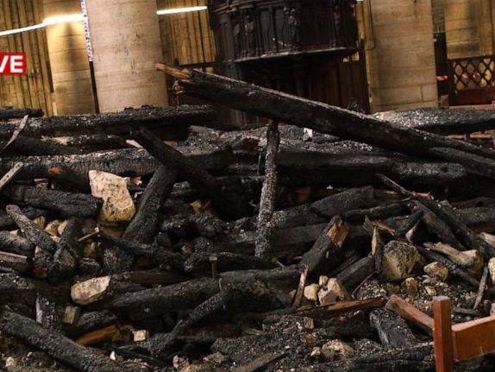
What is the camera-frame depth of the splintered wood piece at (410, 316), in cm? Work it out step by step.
Edges: (387, 299), (434, 327)
Physical size across the view ≈ 39.3 cm
Apparent size = √((434 - 387)² + (327 - 299)²) = 55 px
Focal length ≈ 770 px
Depth = focal length · physical size / apparent size = 770 · 39.3 / 55 = 550.2 cm
